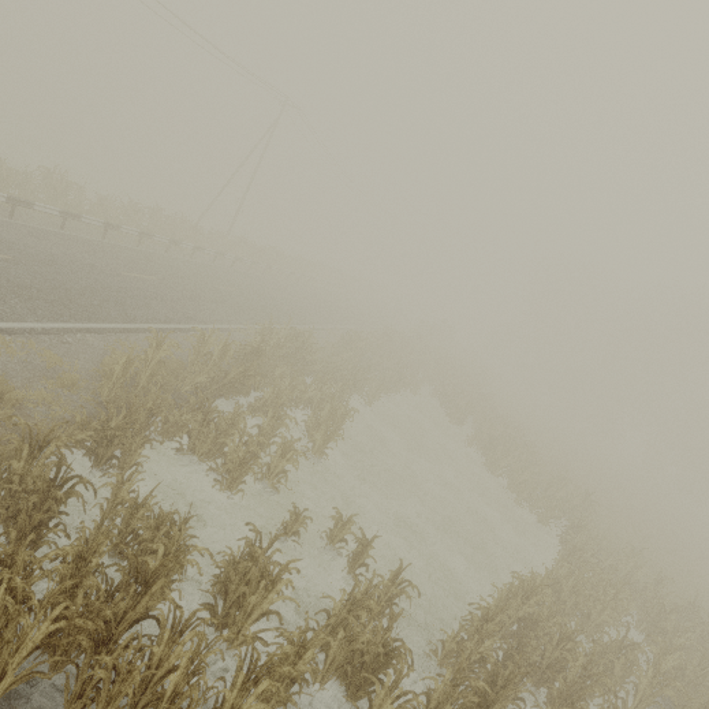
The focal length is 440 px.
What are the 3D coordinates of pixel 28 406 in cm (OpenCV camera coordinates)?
(-645, 106, 868)

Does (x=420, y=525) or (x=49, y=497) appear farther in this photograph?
(x=420, y=525)

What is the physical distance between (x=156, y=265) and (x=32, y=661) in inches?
714

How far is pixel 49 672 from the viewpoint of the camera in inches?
201

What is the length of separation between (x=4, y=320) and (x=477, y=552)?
15137 millimetres

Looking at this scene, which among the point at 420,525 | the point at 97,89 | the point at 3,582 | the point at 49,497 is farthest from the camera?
the point at 97,89

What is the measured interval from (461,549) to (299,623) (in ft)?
25.5

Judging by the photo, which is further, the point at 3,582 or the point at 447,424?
the point at 447,424

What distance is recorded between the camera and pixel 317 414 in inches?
612

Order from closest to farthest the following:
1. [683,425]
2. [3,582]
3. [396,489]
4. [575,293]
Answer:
[3,582]
[396,489]
[683,425]
[575,293]

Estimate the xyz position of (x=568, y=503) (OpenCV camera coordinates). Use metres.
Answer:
(9.84, 6.87, 19.45)

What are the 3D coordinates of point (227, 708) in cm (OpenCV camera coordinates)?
(-148, 413, 484)

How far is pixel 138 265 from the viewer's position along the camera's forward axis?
63.4 ft

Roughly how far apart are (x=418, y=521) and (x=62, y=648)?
435 inches

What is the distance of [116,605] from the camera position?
5015mm

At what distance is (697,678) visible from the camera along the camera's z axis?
1112 centimetres

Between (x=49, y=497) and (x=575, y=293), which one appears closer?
(x=49, y=497)

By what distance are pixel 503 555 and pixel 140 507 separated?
13.1 metres

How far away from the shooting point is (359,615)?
292 inches
